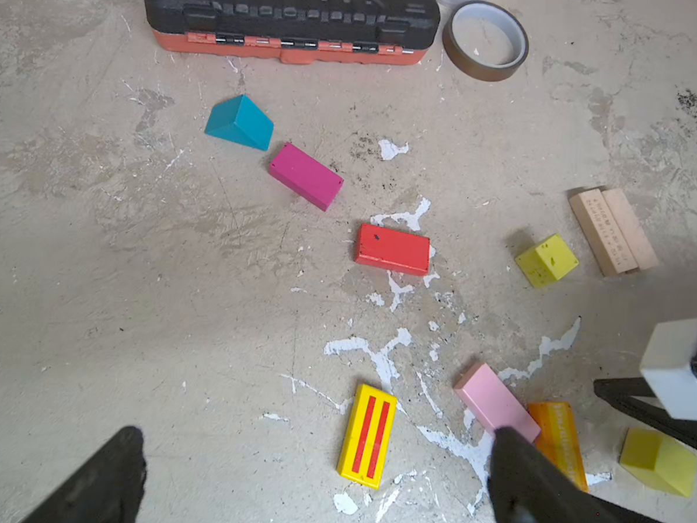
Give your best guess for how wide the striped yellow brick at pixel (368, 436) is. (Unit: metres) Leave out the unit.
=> 0.031
